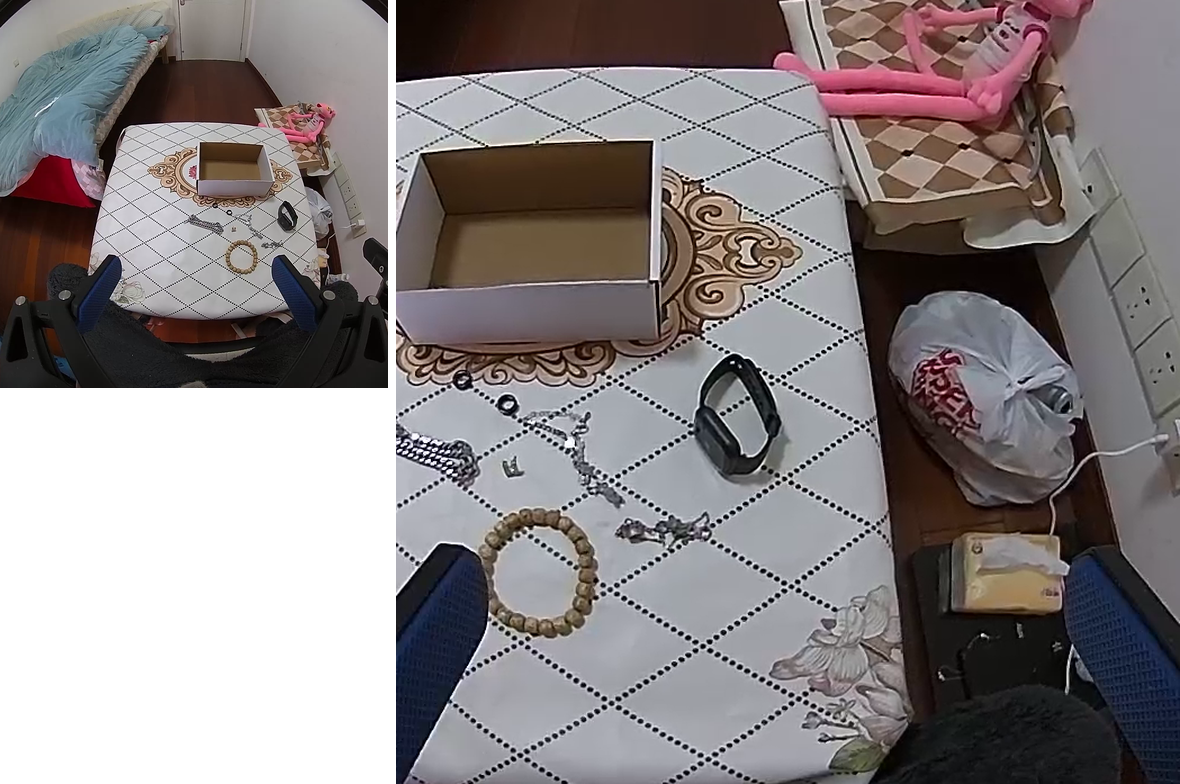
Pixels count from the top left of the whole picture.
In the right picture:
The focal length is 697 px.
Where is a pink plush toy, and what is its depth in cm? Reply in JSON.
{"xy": [993, 94], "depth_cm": 79.2}
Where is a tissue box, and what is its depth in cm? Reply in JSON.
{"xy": [1006, 570], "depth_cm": 75.0}
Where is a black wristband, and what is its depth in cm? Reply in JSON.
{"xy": [738, 414], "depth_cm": 43.8}
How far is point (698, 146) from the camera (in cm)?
54.5
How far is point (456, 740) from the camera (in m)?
0.320
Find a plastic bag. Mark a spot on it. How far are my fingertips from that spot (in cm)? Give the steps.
Where the fingertips would meet: pixel (781, 544), depth ≈ 12.9 cm
Plastic bag: pixel (989, 394), depth ≈ 75.9 cm
Forward = object depth − fingertip depth = 75.9 − 12.9 = 63.0 cm
Right of the fingertips ≈ 24.1 cm
Down from the fingertips ≈ 1.0 cm
Total distance = √(forward² + right² + down²) = √(63.0² + 24.1² + 1.0²) = 67.5 cm
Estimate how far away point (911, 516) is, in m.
0.858
